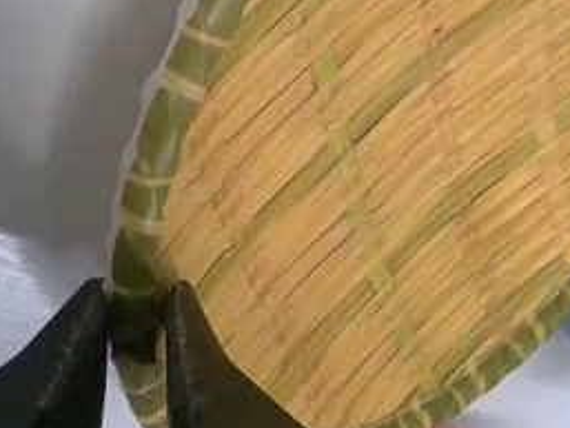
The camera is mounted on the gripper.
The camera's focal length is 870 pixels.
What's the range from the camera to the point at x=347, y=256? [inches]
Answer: Around 8.0 inches.
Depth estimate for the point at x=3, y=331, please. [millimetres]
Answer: Around 156 millimetres.
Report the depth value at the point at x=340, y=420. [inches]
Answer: Around 9.2 inches.
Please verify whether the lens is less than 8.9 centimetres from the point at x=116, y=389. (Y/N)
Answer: N.
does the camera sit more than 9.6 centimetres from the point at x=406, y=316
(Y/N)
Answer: Y.
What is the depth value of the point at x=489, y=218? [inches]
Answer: Around 9.0 inches.
